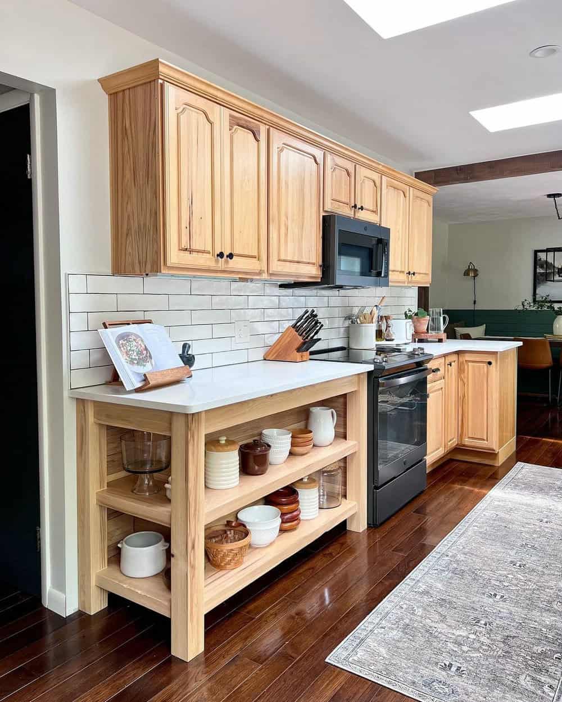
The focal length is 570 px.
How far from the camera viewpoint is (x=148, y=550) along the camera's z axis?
2273 mm

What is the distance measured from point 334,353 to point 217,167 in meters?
1.76

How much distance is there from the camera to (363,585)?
2.52m

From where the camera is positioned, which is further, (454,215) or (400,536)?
(454,215)

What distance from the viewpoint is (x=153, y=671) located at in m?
1.94

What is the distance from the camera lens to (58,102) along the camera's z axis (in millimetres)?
2246

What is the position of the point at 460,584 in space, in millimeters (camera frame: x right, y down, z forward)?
(795, 1032, 2531)

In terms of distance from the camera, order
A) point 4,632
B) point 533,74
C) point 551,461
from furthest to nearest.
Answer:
point 551,461 → point 533,74 → point 4,632

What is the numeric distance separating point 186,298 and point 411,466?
176 cm

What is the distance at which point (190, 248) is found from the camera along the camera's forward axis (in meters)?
2.42

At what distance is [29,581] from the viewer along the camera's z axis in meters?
2.49

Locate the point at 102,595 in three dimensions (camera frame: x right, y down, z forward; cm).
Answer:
(-73, 101, 235)

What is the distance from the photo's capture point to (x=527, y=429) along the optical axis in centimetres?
575

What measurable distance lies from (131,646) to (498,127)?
12.7 ft

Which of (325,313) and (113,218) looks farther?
(325,313)

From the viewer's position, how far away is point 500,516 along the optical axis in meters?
3.36

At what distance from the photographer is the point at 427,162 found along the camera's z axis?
504cm

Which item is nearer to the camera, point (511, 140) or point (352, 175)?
point (352, 175)

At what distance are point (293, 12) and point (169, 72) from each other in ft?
1.98

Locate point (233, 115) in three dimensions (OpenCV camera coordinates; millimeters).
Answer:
(-218, -1081, 2627)

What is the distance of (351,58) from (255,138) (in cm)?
65

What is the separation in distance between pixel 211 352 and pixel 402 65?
5.86 ft

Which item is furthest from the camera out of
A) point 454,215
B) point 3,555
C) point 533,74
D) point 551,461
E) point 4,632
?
point 454,215
